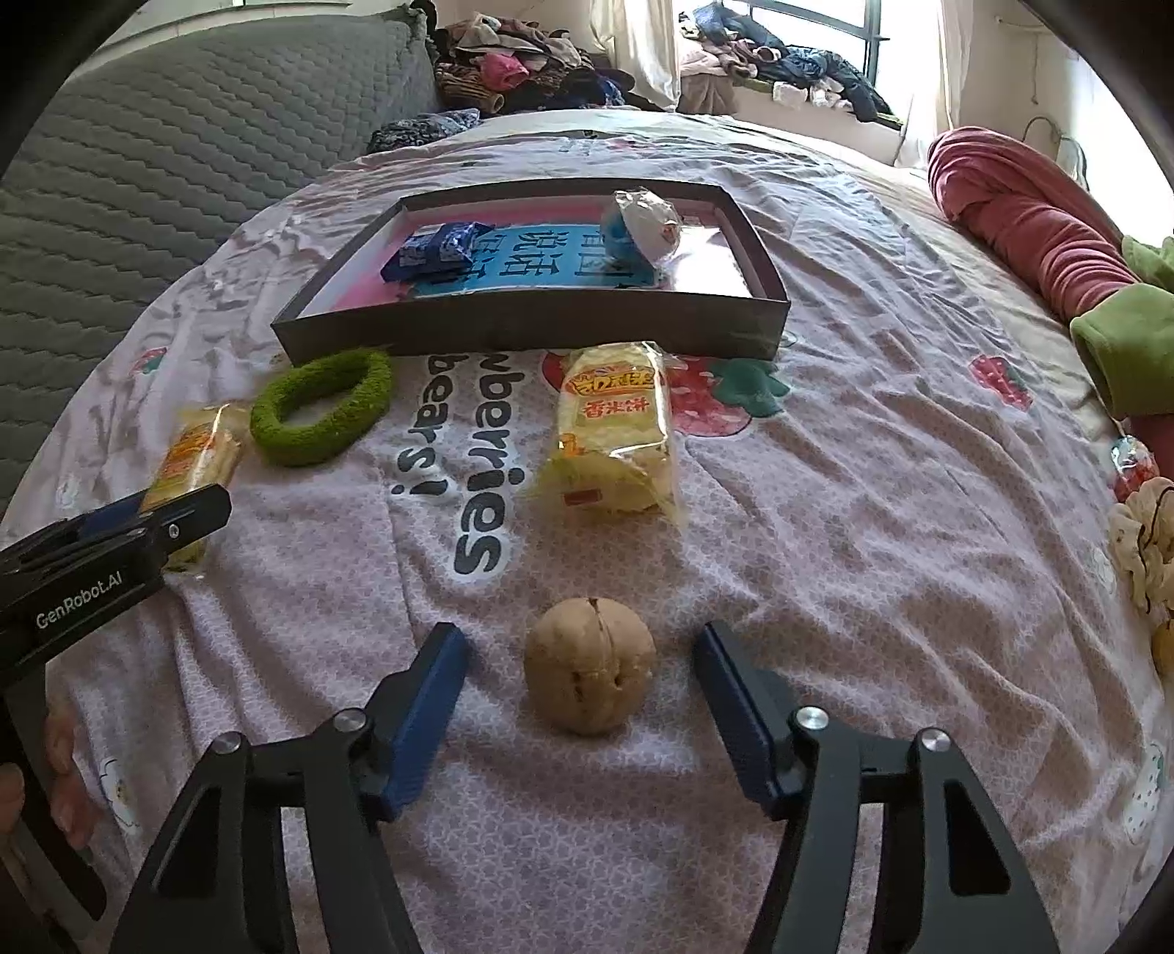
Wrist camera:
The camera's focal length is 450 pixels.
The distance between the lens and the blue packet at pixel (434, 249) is 262mm.
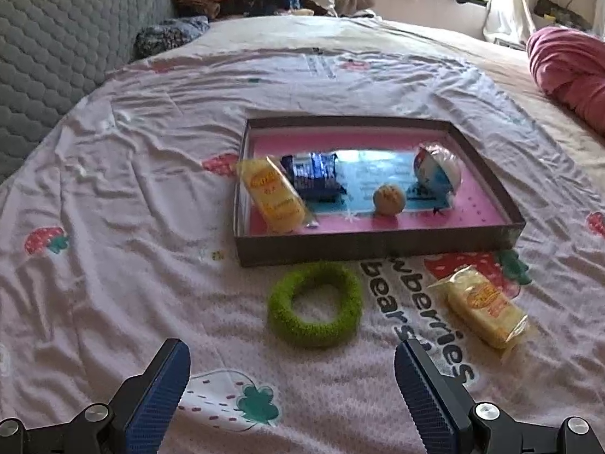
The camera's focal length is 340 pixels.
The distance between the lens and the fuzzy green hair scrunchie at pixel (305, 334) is 240mm.
